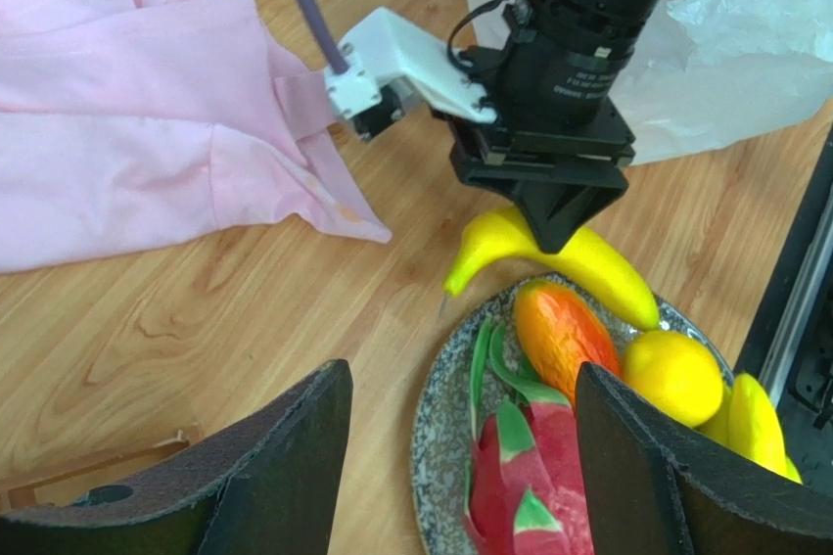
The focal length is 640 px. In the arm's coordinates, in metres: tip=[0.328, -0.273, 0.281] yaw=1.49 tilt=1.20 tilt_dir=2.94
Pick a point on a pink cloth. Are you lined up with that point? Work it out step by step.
Pink cloth: at (80, 116)
Spot straight below the gripper: (329, 456)
Offset right in the picture ≈ -0.163 m
Offset up in the picture ≈ 0.183 m
Picture right, in the arm's axes = (cos(yaw), sin(yaw)) = (cos(1.49), sin(1.49)) = (0.081, 0.997)
Picture up, in the arm's axes = (-sin(yaw), cos(yaw)) = (-0.997, 0.081)
Move = offset right * picture right + offset up * picture up = -0.163 * (0.081, 0.997) + 0.183 * (-0.997, 0.081) = (-0.196, -0.148) m
Target = tip + move = (0.328, -0.273) + (-0.196, -0.148) = (0.132, -0.421) m
Distance to move = sqrt((-0.196)^2 + (-0.148)^2) = 0.246 m
Lined up (within 0.02 m)? 0.246 >= 0.02, so no
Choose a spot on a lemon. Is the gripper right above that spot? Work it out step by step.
Lemon: at (672, 371)
Spot straight below the gripper: (329, 456)
Offset right in the picture ≈ 0.207 m
Offset up in the picture ≈ 0.056 m
Picture right, in the arm's axes = (cos(yaw), sin(yaw)) = (cos(1.49), sin(1.49)) = (0.081, 0.997)
Picture up, in the arm's axes = (-sin(yaw), cos(yaw)) = (-0.997, 0.081)
Move = offset right * picture right + offset up * picture up = 0.207 * (0.081, 0.997) + 0.056 * (-0.997, 0.081) = (-0.039, 0.211) m
Target = tip + move = (0.328, -0.273) + (-0.039, 0.211) = (0.289, -0.062) m
Distance to move = sqrt((-0.039)^2 + 0.211^2) = 0.215 m
Lined up (within 0.02 m)? 0.215 >= 0.02, so no
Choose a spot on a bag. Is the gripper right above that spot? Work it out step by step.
Bag: at (803, 22)
Spot straight below the gripper: (329, 456)
Offset right in the picture ≈ 0.210 m
Offset up in the picture ≈ 0.222 m
Picture right, in the arm's axes = (cos(yaw), sin(yaw)) = (cos(1.49), sin(1.49)) = (0.081, 0.997)
Picture up, in the arm's axes = (-sin(yaw), cos(yaw)) = (-0.997, 0.081)
Move = offset right * picture right + offset up * picture up = 0.210 * (0.081, 0.997) + 0.222 * (-0.997, 0.081) = (-0.204, 0.227) m
Target = tip + move = (0.328, -0.273) + (-0.204, 0.227) = (0.124, -0.046) m
Distance to move = sqrt((-0.204)^2 + 0.227^2) = 0.305 m
Lined up (within 0.02 m)? 0.305 >= 0.02, so no
